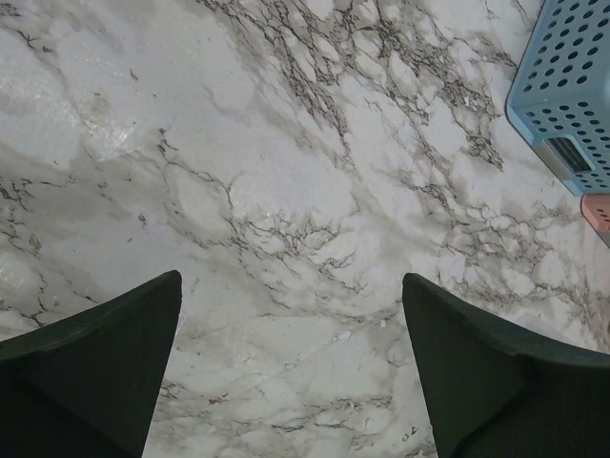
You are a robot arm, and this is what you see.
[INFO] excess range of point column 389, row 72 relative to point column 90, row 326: 21.2 cm
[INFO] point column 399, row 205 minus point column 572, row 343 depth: -20.3 cm
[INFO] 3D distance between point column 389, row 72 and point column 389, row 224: 12.5 cm
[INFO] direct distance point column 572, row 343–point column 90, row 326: 63.2 cm
